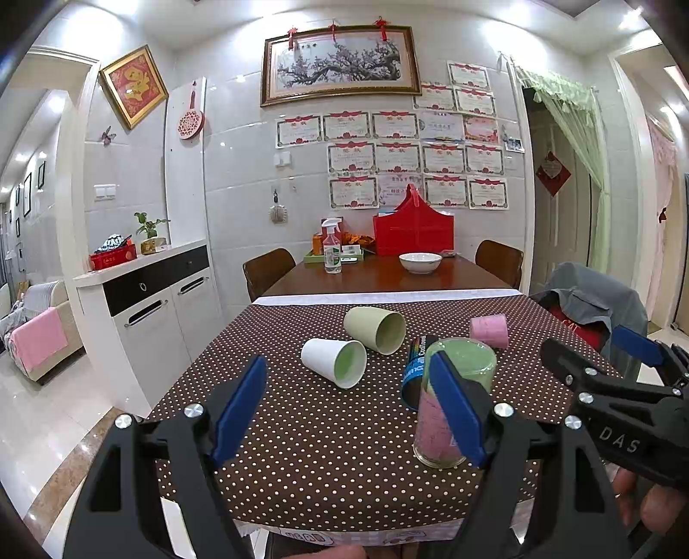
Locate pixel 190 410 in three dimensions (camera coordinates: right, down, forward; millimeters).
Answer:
(-51, 40, 69)

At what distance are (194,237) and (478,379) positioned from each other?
1836 mm

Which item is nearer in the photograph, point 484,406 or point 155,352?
point 484,406

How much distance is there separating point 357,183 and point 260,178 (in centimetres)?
58.8

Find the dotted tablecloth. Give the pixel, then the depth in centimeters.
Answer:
(327, 452), 26.4 centimeters

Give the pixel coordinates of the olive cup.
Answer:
(376, 329)

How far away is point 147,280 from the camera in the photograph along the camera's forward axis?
1.026m

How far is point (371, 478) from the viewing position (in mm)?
225

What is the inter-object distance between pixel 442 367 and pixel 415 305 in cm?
59.4

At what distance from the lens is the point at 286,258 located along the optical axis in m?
1.306

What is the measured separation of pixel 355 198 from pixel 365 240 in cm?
26.4

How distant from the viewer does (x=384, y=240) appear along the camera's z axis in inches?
52.84

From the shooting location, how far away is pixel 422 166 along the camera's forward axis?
1.368 meters

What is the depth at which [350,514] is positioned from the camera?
0.189 m

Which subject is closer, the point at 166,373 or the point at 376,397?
the point at 376,397

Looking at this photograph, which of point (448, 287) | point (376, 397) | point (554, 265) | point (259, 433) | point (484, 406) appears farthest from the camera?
point (554, 265)

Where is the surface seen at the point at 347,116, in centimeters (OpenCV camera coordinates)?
(0.6, -99.7, 130.6)

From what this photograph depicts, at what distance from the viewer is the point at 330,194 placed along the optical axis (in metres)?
1.460

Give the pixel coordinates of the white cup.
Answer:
(334, 361)

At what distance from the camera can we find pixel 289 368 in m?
0.443
